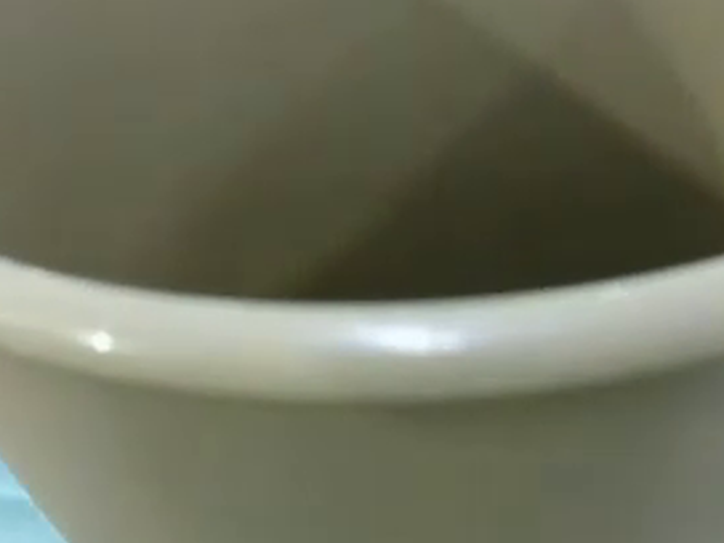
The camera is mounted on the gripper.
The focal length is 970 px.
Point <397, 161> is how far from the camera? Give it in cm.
around 12.3 cm
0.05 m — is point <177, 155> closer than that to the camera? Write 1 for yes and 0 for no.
0
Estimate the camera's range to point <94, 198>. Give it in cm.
around 10.5 cm
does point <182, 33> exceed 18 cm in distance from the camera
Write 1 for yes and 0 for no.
0
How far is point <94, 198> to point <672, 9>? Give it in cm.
around 6.9 cm
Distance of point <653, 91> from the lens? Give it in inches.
around 4.4 in
